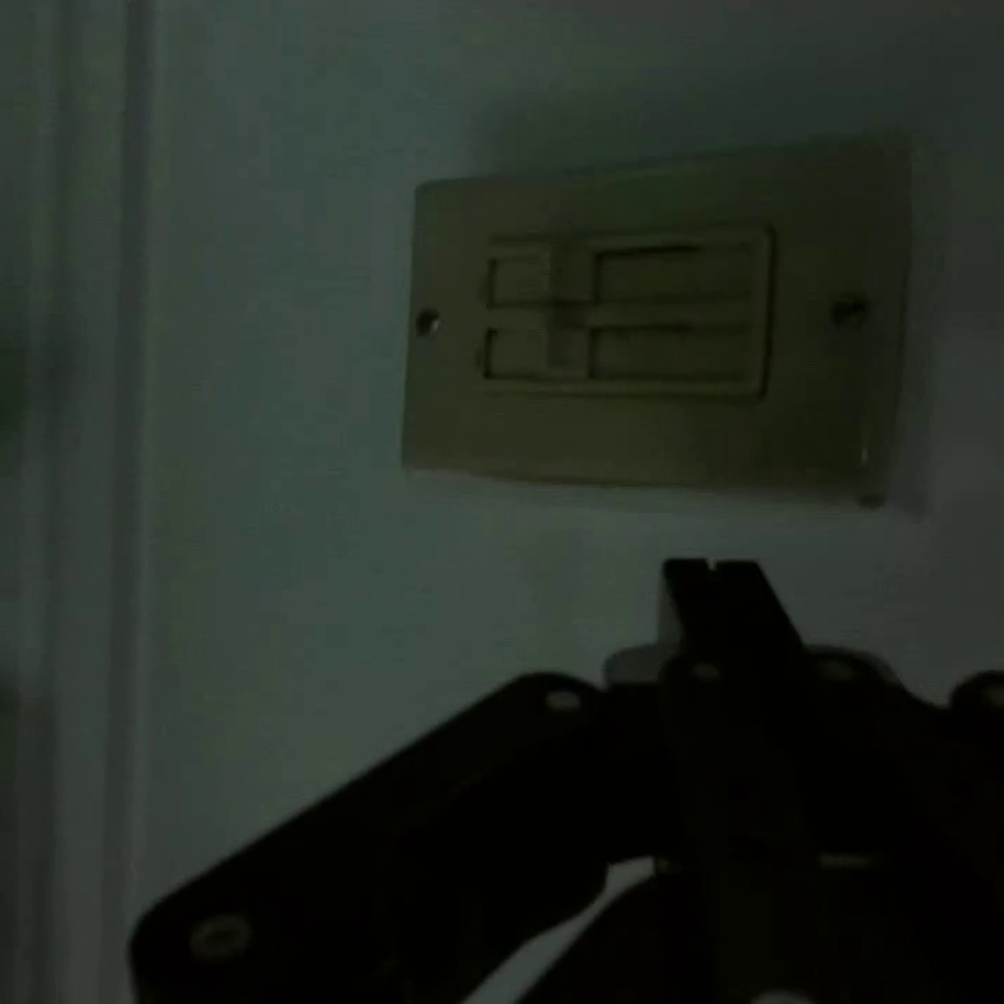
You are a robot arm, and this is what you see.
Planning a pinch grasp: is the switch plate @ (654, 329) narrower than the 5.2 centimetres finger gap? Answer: No.
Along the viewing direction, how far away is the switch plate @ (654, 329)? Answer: Roughly 21.2 centimetres.
